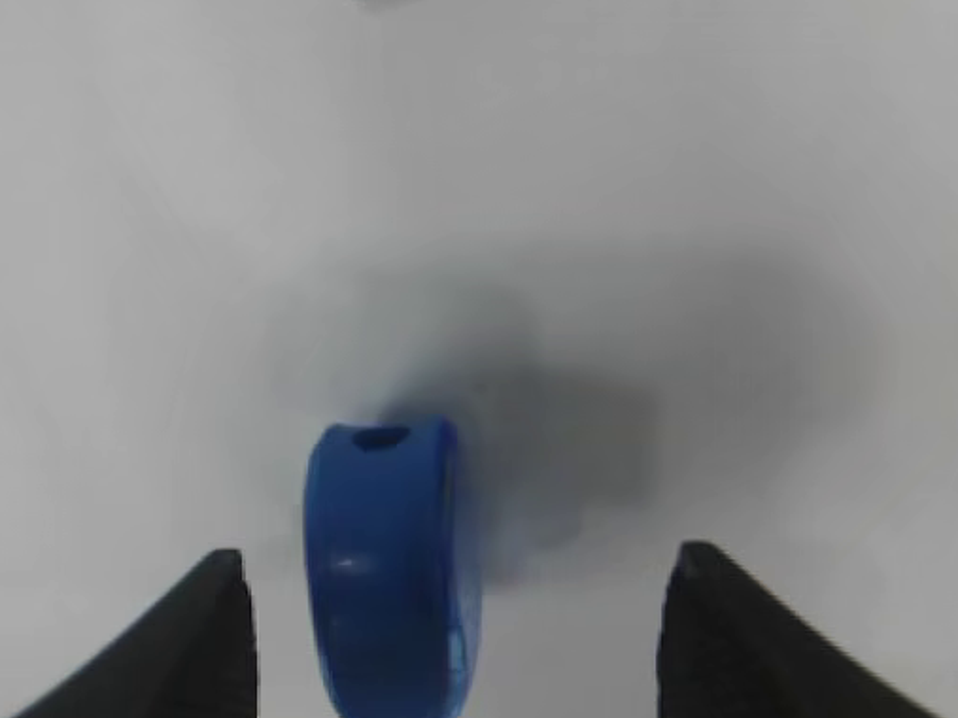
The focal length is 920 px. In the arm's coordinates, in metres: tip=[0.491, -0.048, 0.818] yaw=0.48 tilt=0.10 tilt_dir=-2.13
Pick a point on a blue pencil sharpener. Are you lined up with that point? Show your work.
Blue pencil sharpener: pixel (388, 577)
Where the gripper would land: (452, 573)
Gap right in the picture ~ -0.008 m
Gap up in the picture ~ 0.003 m
Picture right, in the arm's axes = (cos(yaw), sin(yaw)) = (cos(0.48), sin(0.48)) = (0.887, 0.462)
Picture up, in the arm's axes = (-sin(yaw), cos(yaw)) = (-0.462, 0.887)
Move = gap right * picture right + gap up * picture up = -0.008 * (0.887, 0.462) + 0.003 * (-0.462, 0.887) = (-0.008, -0.001) m
Target = tip + move = (0.491, -0.048) + (-0.008, -0.001) = (0.483, -0.049) m
Length of the move = sqrt((-0.008)**2 + (-0.001)**2) = 0.008 m
Lined up (within 0.02 m)? 0.008 < 0.02, so yes
